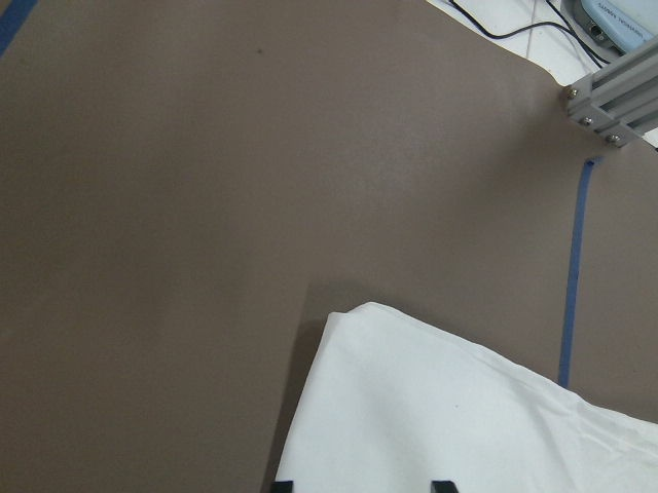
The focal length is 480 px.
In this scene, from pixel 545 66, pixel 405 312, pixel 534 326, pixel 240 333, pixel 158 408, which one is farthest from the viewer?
pixel 545 66

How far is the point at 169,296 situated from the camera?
243mm

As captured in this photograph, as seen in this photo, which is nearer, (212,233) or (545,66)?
(212,233)

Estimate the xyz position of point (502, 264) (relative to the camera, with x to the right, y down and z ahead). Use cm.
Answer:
(12.2, 1.1, 33.9)

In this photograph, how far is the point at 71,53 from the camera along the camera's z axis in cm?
25.2

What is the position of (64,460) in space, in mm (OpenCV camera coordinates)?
(-117, 93, 210)

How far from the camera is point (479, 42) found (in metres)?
0.382

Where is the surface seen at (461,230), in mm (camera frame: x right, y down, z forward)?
(91, -13, 331)

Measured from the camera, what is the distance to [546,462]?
31.4 cm

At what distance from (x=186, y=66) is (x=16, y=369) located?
0.594 feet

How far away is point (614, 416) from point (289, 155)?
0.297 metres

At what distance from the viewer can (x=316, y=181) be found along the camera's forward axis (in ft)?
0.964

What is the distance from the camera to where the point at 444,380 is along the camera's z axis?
29.8cm

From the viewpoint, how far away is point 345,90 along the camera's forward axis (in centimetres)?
31.9

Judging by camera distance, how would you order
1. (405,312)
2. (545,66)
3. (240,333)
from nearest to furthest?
(240,333) → (405,312) → (545,66)

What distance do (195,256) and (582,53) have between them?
584 millimetres

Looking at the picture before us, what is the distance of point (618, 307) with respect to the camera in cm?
37.7

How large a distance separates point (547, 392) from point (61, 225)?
31.3 centimetres

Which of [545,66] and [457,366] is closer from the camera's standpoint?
[457,366]

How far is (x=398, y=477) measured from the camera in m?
0.270

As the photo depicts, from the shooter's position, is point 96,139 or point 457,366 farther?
point 457,366

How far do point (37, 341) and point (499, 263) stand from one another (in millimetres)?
282

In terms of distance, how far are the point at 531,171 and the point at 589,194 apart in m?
0.064
